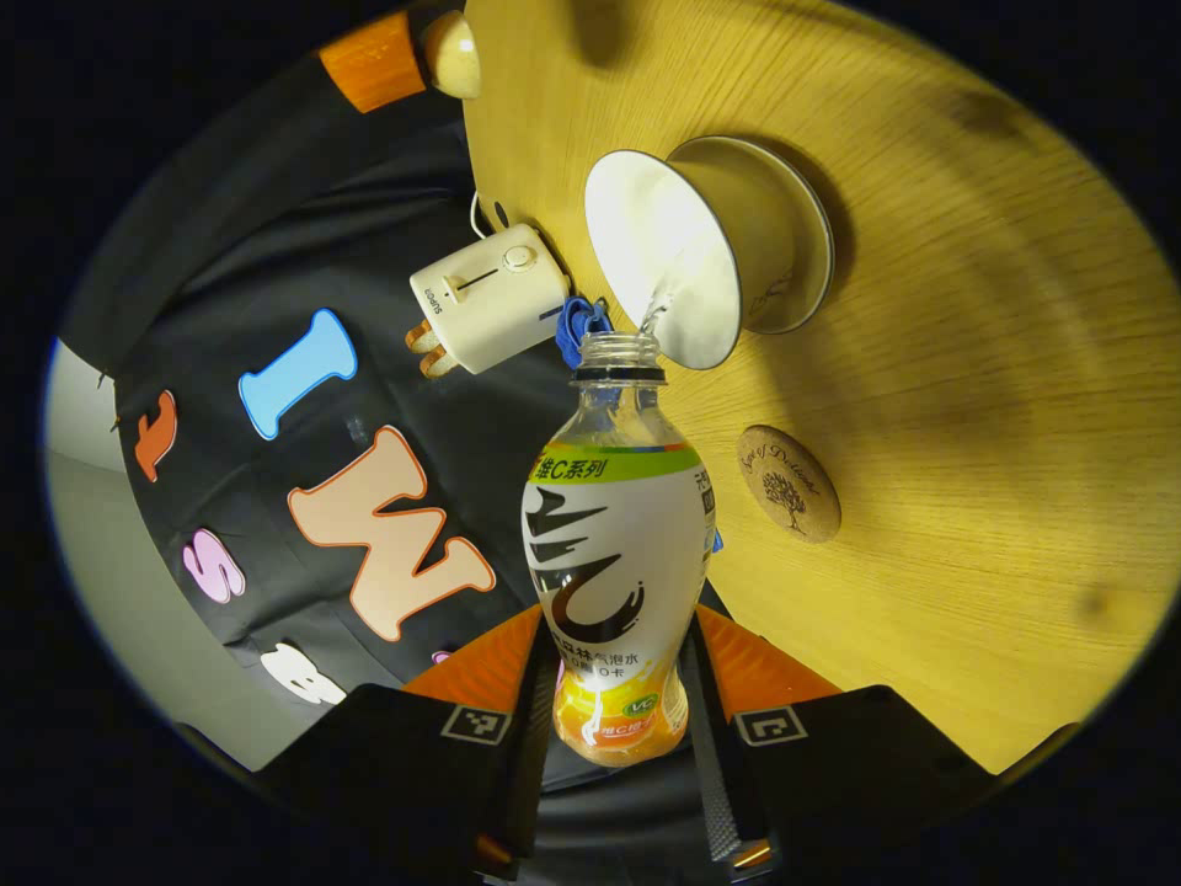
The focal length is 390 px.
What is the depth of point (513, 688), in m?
0.077
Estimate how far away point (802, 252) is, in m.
0.094
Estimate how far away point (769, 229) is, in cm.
8.5
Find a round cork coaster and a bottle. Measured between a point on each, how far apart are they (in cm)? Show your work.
Round cork coaster: pixel (797, 469), depth ≈ 19.8 cm
Bottle: pixel (616, 500), depth ≈ 9.2 cm
Offset in the image plane ≈ 9.5 cm
Depth offset = 19.8 - 9.2 = 10.6 cm
Total distance = sqrt(offset in the image plane^2 + depth offset^2) = sqrt(9.5^2 + 10.6^2) = 14.2 cm
